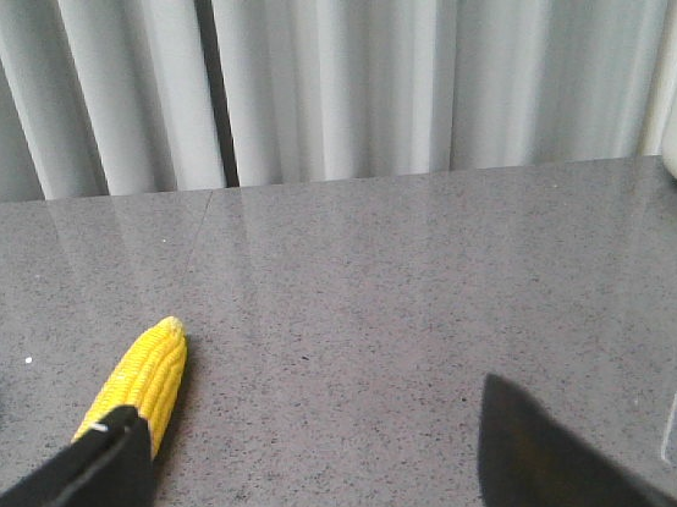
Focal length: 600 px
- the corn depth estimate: 15.8 inches.
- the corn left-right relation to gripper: Left.
